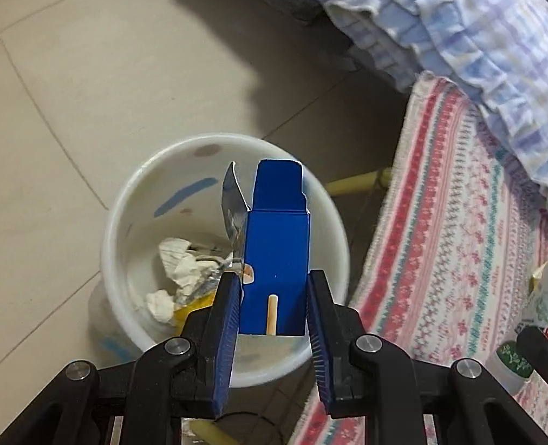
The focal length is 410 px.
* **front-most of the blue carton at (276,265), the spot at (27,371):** the blue carton at (276,265)
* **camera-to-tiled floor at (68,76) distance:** 523 millimetres
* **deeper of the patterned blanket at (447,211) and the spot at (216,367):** the patterned blanket at (447,211)
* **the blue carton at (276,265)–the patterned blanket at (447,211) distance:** 292 millimetres
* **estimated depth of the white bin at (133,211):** 243 millimetres
